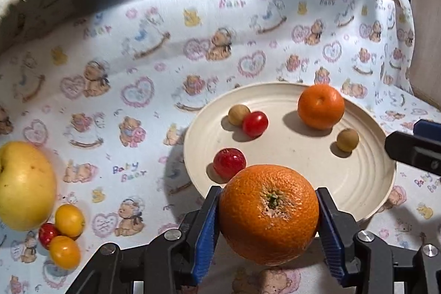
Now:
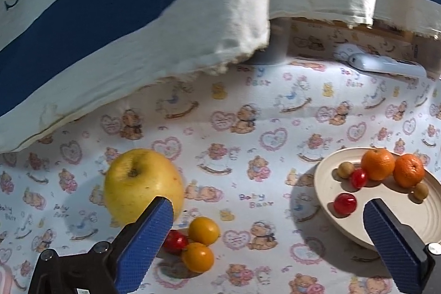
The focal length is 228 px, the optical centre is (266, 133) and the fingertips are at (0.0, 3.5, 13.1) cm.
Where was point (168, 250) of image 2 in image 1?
[45, 246]
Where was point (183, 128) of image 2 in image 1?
[40, 107]
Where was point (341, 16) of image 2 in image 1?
out of view
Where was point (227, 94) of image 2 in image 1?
[68, 56]
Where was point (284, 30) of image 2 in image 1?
out of view
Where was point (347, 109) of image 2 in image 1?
[228, 37]
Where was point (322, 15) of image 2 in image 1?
out of view
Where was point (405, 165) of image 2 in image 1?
[312, 102]
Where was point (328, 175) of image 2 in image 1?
[214, 126]
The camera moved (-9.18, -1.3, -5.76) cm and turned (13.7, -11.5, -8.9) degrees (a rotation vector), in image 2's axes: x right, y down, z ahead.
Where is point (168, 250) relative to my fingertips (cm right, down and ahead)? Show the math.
Match in image 1: (45, 246)
Lens distortion: too large to triangulate
Depth by eye ≈ 17.6 cm
Right of the camera ≈ -9.0 cm
Down from the camera ≈ 10.8 cm
From the fingertips = (right, down, depth) - fingertips = (-9.0, 10.8, 17.6) - (0.0, 3.5, 13.1) = (-9.0, 7.3, 4.5) cm
Between the fingers? no
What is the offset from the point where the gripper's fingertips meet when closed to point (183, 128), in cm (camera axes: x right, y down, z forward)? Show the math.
Match in image 1: (40, 107)
Lens distortion: too large to triangulate
Depth by eye ≈ 24.0 cm
Right of the camera ≈ -9.2 cm
Down from the camera ≈ -0.5 cm
From the fingertips = (right, down, depth) - fingertips = (-9.2, -0.5, 24.0) - (0.0, 3.5, 13.1) = (-9.2, -4.0, 10.9) cm
Between the fingers? no
